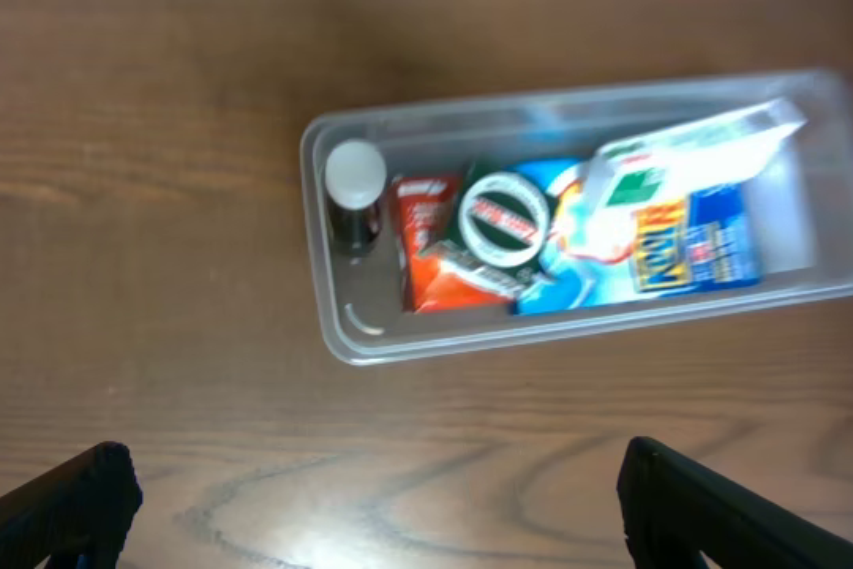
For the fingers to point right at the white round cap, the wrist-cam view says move up.
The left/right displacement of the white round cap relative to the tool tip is 5 mm to the left.
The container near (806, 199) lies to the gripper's right.
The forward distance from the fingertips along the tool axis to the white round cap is 176 mm.
